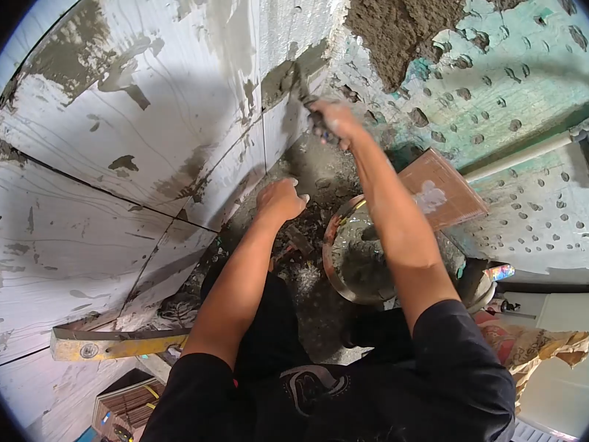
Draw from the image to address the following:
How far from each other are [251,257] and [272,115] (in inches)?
12.08

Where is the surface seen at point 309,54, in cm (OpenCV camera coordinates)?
(2.7, -36.3, 39.9)

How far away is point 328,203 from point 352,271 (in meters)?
0.239

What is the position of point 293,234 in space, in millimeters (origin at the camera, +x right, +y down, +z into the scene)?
(-5, 40, 696)

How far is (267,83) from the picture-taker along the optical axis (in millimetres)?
374

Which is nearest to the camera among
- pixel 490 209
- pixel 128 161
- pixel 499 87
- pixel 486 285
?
pixel 128 161

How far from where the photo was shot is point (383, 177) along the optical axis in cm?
31.8

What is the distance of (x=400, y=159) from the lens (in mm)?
643

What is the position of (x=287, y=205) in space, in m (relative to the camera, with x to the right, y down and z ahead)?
(-0.012, -0.026, 0.390)

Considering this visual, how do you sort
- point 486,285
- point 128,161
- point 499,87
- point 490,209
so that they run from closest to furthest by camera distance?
point 128,161 → point 499,87 → point 490,209 → point 486,285

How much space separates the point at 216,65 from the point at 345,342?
820 mm

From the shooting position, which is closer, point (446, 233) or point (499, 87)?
point (499, 87)

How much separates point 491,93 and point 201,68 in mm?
470

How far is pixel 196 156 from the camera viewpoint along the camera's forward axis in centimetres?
30.7

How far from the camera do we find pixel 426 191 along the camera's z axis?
22.63 inches

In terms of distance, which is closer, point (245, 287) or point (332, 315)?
point (245, 287)

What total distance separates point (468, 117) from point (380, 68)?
22.4 centimetres

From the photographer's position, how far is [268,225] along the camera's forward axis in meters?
0.367

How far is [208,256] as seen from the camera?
714 mm

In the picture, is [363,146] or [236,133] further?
[236,133]

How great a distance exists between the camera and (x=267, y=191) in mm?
418

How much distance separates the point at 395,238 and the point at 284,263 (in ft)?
1.513

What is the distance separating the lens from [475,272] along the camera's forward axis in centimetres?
71.0
